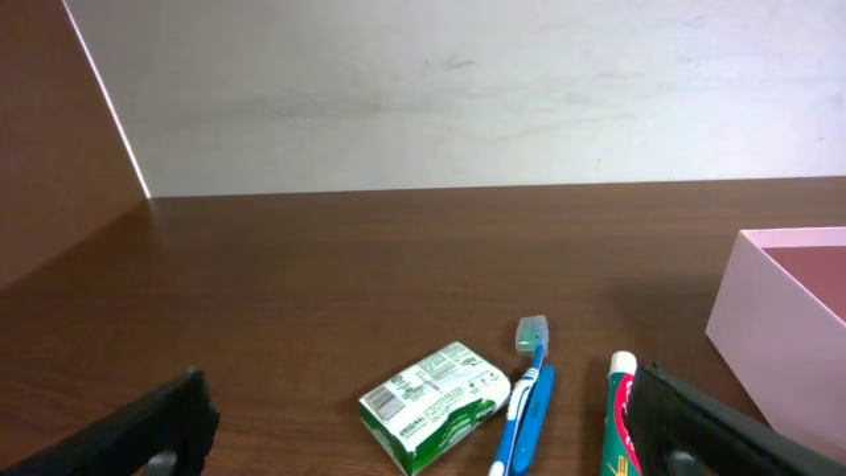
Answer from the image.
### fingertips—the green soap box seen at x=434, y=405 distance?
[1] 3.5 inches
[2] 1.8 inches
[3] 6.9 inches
3

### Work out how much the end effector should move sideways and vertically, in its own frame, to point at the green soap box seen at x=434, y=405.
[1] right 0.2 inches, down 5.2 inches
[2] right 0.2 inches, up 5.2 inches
1

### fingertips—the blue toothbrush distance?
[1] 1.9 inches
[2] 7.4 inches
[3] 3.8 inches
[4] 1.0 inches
2

